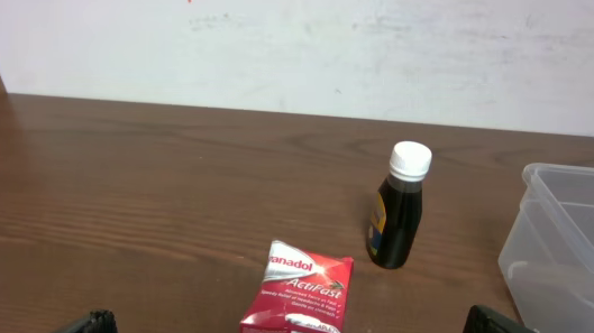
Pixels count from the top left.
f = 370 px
If a sideways scanning beam hits the red Panadol packet near (291, 325) after the bottle near (395, 218), is it travelling toward the left or right?
a) right
b) left
b
If the bottle near (395, 218) is tapped gently on its left side as the camera sees it, so it shifts a bit, are the red Panadol packet near (291, 325) and the bottle near (395, 218) closer together or further apart afterwards?
a) closer together
b) further apart
b
